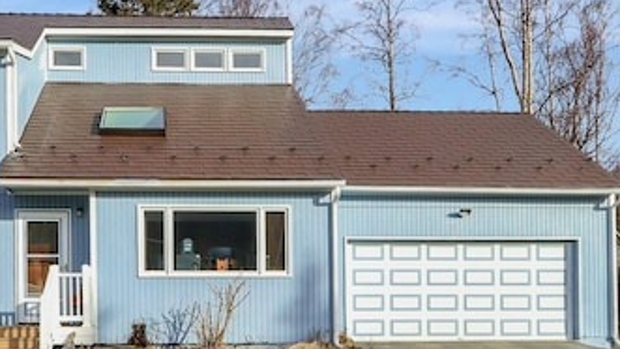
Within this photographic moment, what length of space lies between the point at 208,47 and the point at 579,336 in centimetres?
895

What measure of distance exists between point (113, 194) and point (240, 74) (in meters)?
5.30

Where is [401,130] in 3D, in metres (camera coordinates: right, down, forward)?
(1.84, -0.89, 19.98)

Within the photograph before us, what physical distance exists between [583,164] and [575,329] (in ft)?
10.1

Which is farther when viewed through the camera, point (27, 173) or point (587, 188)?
point (587, 188)

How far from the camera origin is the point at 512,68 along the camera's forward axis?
3242 centimetres

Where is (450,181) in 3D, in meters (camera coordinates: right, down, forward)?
(2.49, 0.11, 17.78)

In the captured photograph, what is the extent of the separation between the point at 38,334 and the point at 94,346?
112cm

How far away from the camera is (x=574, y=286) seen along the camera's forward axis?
18.1 m

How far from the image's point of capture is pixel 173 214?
15644 mm

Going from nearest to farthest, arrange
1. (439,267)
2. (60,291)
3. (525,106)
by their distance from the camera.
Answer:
1. (60,291)
2. (439,267)
3. (525,106)

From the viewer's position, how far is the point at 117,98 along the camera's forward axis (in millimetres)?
18587

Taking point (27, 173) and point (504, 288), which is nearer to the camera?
point (27, 173)

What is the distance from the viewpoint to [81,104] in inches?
715

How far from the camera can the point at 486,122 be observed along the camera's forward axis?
20.9 meters

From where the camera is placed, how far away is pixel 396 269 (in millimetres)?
17757

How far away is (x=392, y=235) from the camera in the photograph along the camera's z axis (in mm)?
17657

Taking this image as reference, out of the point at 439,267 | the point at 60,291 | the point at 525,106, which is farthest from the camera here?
the point at 525,106

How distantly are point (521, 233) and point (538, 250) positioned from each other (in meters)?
0.46

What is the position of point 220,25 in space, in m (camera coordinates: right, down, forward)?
(-1.87, -3.11, 20.18)

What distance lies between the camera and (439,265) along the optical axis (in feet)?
58.6

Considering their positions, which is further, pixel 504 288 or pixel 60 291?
pixel 504 288

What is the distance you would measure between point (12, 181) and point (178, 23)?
21.6 feet
